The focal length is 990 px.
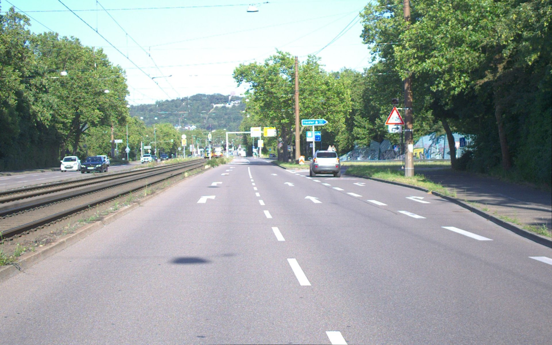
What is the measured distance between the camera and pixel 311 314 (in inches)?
364

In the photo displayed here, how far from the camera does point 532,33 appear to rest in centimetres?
4297

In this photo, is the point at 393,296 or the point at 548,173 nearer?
the point at 393,296

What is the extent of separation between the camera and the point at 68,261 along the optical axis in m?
13.4

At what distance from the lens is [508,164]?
52.1 metres

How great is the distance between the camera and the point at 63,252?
14.5 metres

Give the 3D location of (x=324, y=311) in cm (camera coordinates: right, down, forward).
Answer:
(48, 133, 929)

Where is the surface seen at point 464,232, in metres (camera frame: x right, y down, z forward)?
(3.55, 1.18, 18.38)

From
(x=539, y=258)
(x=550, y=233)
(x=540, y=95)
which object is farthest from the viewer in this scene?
(x=540, y=95)

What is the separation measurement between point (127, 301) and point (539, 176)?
3355 cm

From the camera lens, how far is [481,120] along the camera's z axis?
66.1 meters

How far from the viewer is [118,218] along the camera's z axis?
21615 millimetres

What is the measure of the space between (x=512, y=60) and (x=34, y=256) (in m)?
34.0

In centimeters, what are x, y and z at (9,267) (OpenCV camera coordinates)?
(-312, 115, 1161)

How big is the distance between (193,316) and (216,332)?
0.86 metres

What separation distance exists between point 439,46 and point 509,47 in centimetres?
666

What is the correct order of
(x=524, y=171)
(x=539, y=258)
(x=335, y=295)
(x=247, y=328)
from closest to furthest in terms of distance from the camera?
(x=247, y=328) → (x=335, y=295) → (x=539, y=258) → (x=524, y=171)

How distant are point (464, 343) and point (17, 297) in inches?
185

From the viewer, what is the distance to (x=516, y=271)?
40.7 feet

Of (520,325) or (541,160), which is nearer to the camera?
(520,325)

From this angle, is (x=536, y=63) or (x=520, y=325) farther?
(x=536, y=63)

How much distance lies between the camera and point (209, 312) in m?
9.21

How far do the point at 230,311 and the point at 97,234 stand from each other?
877 cm
